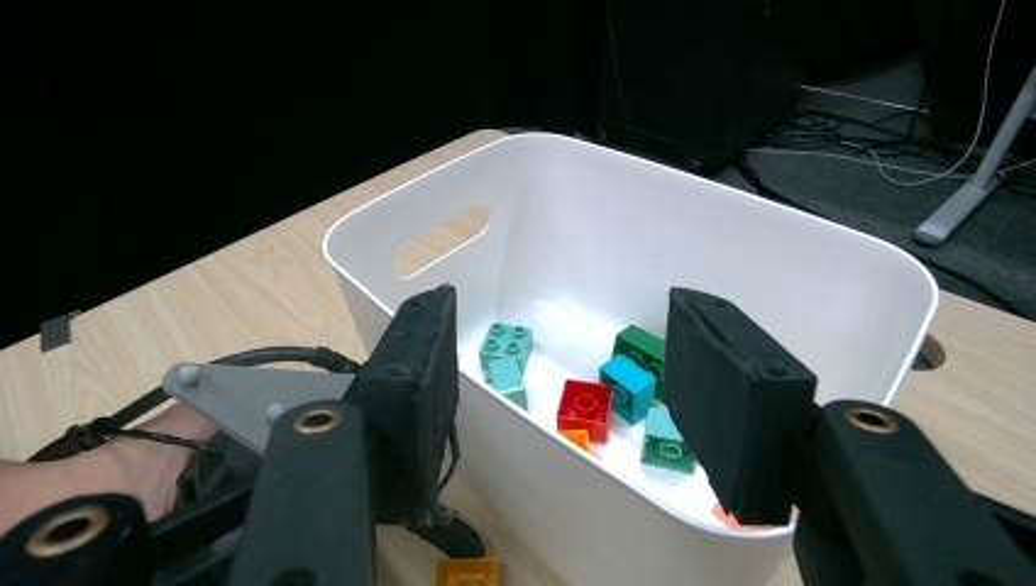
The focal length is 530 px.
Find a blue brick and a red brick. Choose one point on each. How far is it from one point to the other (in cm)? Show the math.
Blue brick: pixel (629, 389), depth ≈ 33.2 cm
Red brick: pixel (585, 408), depth ≈ 33.2 cm
Gap across the image ≈ 3.0 cm
Depth gap = 33.2 − 33.2 = 0.0 cm
Distance = √(gap across the image² + depth gap²) = √(3.0² + 0.0²) = 3.0 cm
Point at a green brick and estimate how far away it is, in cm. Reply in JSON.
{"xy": [638, 345], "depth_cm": 35.7}
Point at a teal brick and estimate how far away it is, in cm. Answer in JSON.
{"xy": [507, 350], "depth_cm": 37.8}
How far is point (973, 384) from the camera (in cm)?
35.9
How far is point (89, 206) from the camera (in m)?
0.770
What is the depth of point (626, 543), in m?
0.188
